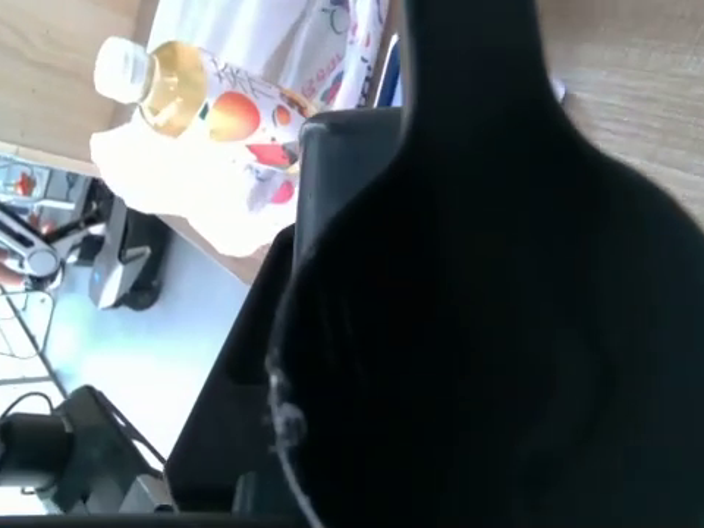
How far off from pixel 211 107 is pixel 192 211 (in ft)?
0.283

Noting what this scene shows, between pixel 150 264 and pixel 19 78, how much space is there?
4.296ft

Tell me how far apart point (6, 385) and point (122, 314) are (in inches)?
38.17

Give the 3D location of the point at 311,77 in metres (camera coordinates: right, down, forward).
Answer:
(-0.038, -0.178, 0.451)

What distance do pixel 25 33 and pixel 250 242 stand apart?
497mm

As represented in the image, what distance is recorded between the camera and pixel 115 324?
2151 millimetres

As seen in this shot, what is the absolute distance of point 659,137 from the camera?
0.272 meters

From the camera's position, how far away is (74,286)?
2500mm

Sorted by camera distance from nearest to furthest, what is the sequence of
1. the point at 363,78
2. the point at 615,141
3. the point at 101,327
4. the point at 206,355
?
the point at 615,141
the point at 363,78
the point at 206,355
the point at 101,327

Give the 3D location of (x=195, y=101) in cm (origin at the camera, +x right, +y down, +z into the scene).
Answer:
(-11.3, -11.7, 34.1)

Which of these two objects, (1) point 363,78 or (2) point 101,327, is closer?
(1) point 363,78

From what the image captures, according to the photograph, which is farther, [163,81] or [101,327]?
[101,327]

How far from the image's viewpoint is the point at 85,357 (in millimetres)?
2309

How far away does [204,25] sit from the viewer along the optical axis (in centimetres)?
45.3

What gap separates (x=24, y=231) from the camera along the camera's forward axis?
1714 mm

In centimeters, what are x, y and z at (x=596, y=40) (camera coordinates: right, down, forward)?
(15.4, -14.1, 30.1)

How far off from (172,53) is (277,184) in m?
0.148

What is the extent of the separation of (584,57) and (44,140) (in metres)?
0.725

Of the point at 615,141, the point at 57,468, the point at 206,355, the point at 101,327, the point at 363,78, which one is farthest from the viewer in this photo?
the point at 101,327

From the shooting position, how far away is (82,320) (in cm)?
238.0

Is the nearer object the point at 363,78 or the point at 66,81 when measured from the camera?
the point at 363,78

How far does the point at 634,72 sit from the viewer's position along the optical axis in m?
0.285

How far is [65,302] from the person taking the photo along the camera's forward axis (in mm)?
2572
